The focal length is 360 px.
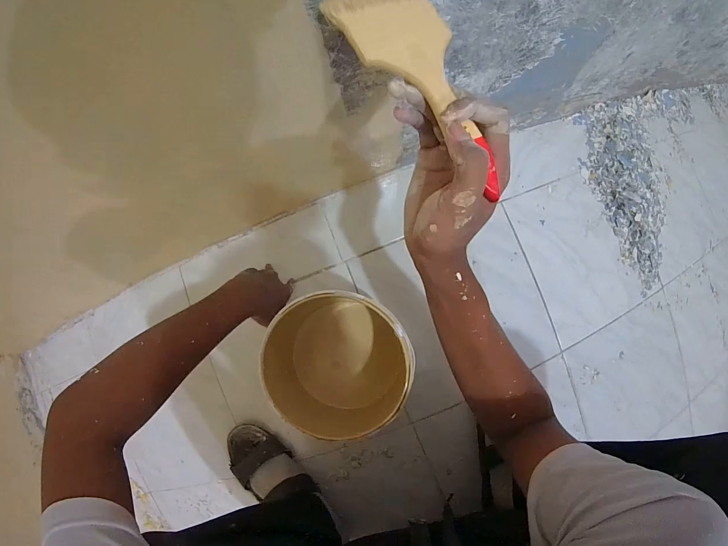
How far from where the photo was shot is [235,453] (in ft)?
1.83

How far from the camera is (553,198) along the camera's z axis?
23.70 inches

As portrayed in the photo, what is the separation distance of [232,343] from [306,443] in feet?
0.72

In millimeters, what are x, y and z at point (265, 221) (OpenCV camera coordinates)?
(-176, -92, 620)

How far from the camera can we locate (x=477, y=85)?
421 mm

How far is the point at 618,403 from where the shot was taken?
539mm

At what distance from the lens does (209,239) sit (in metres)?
0.62

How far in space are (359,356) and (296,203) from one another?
281 millimetres

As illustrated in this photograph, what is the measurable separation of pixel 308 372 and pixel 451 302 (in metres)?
0.34

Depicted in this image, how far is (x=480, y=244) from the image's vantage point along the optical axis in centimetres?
60.2

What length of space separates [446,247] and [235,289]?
285mm

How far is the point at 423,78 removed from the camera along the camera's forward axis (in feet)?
0.71

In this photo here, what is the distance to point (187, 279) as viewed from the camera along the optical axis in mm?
624

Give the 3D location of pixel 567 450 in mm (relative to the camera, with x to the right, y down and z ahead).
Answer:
(176, 156, 248)

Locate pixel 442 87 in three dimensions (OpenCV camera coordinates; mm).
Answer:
(53, -127, 217)

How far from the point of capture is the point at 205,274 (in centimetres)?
62.4

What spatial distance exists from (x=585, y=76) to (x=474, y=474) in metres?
0.72
